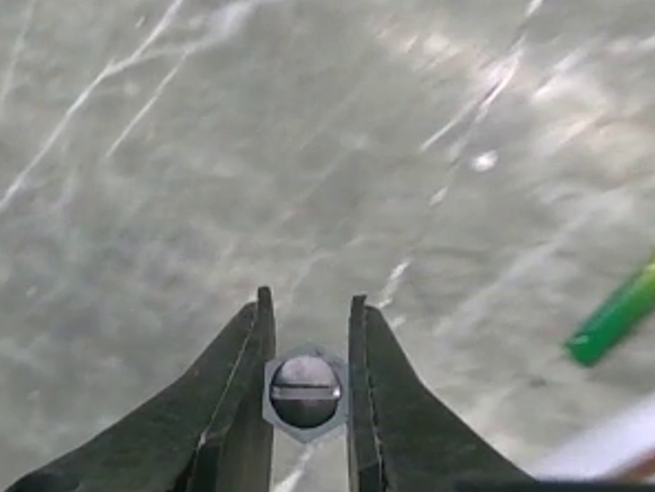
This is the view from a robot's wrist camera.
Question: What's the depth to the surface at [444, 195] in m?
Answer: 0.295 meters, roughly.

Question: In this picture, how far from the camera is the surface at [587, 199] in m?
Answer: Depth: 0.272 meters.

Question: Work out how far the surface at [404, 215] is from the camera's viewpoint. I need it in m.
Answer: It's about 0.301 meters away.

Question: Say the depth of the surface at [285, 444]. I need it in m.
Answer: 0.316 meters, roughly.

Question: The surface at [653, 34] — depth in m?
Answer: 0.266 meters or so.

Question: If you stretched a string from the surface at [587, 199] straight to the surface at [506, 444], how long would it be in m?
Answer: I get 0.082 meters.

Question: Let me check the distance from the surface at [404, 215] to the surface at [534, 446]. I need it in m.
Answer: Just about 0.088 meters.

